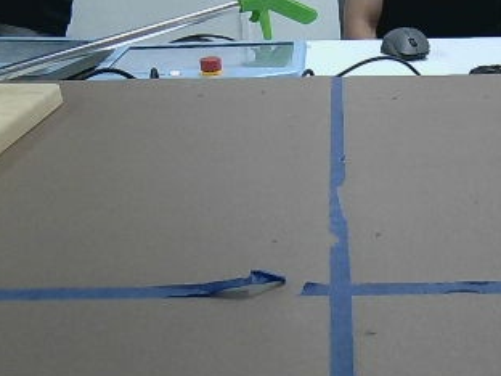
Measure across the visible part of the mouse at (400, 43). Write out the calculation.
True size ≈ 7.9 cm
Opposite edges: (381, 43), (427, 43)
Size in pixels = 427 - 381 = 46 px
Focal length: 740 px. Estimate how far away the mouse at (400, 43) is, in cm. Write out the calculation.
Distance from the camera = focal length * true size / size in pixels = 740 * 7.9 / 46 = 127.1 cm
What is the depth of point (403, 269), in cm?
36.3
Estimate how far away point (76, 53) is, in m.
1.049
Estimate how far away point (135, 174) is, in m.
0.480
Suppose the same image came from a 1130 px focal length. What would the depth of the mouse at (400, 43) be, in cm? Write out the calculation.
Distance from the camera = focal length * true size / size in pixels = 1130 * 7.9 / 46 = 194.1 cm
